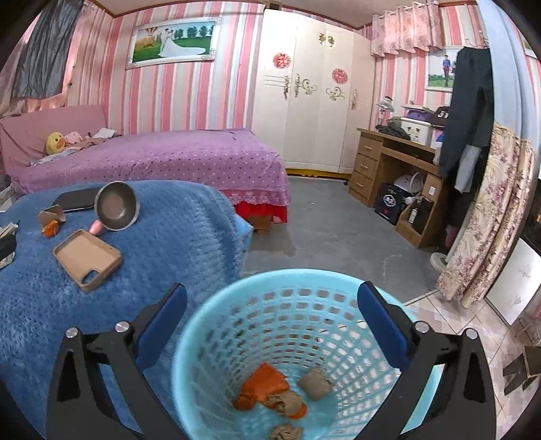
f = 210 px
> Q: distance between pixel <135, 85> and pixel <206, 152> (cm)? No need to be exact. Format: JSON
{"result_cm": 248}
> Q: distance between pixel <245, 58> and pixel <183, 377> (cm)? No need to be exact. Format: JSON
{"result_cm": 316}
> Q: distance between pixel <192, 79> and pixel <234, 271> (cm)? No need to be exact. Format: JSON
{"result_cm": 291}
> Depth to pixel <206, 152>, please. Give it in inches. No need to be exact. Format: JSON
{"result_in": 38}
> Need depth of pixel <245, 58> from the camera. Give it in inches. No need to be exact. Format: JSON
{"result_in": 87}
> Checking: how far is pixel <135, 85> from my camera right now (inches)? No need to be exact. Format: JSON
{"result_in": 78}
